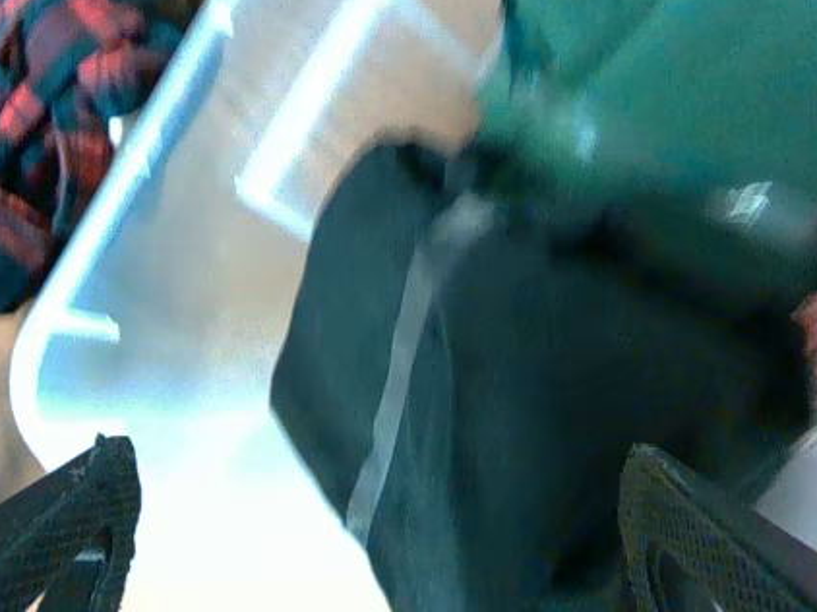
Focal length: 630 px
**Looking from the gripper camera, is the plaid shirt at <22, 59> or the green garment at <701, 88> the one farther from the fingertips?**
the plaid shirt

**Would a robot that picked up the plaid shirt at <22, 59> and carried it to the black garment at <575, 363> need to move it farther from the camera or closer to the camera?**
closer

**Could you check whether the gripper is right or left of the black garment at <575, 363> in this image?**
left

